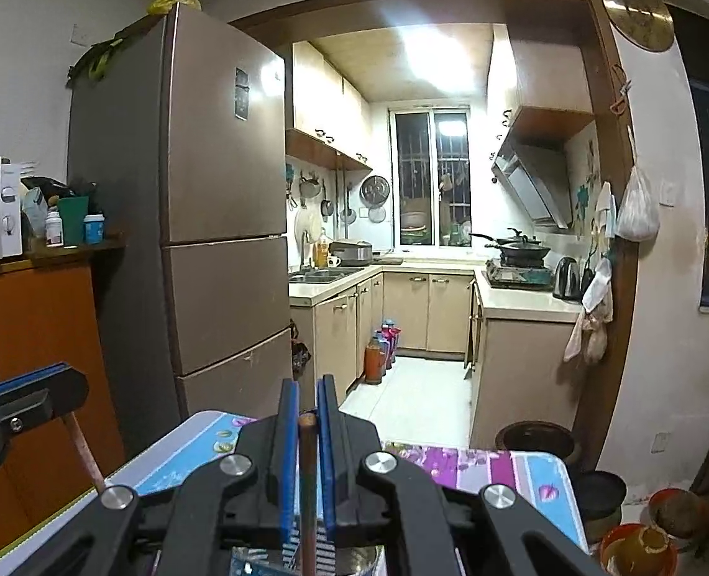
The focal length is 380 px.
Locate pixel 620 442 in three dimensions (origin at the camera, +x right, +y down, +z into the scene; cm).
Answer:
(111.7, 60.7, 118.9)

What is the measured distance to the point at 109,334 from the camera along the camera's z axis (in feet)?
3.298

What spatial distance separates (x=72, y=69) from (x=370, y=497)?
1.566 meters

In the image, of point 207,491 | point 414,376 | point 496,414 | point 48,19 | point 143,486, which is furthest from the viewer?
point 414,376

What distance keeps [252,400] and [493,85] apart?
243.3 centimetres

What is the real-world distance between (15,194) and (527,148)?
231.5cm

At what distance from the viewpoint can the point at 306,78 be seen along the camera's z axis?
2002 mm

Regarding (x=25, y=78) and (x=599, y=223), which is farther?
(x=599, y=223)

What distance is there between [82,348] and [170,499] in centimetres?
104.8

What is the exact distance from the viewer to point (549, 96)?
1.349 metres

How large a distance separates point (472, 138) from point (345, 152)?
139.6 cm

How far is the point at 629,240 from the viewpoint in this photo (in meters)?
1.118

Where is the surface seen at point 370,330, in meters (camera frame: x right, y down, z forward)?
(0.117, 0.312, 2.822)

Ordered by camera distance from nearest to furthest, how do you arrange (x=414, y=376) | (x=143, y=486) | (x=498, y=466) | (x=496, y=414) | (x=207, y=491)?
(x=207, y=491)
(x=143, y=486)
(x=498, y=466)
(x=496, y=414)
(x=414, y=376)

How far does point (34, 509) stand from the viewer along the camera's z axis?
1.986ft

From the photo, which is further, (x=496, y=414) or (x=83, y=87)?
(x=496, y=414)

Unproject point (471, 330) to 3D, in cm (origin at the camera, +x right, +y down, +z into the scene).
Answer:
(86.6, 30.4, 271.6)

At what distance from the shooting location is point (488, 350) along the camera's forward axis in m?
1.585

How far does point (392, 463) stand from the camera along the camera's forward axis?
0.251ft

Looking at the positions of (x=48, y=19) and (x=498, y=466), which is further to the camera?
(x=48, y=19)

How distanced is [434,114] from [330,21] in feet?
7.178

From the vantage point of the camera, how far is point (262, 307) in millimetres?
1227

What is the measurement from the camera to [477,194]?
3.355m
